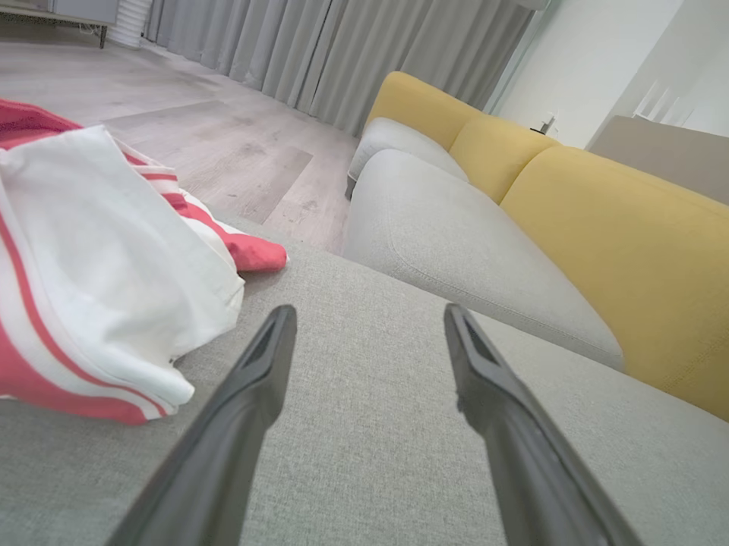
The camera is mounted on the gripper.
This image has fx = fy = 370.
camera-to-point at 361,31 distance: 3.25 meters
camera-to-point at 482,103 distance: 3.52 meters
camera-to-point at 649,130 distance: 1.40 meters
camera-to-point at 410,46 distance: 3.30 meters
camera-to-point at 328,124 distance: 3.54 meters
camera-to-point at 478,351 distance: 0.09 meters
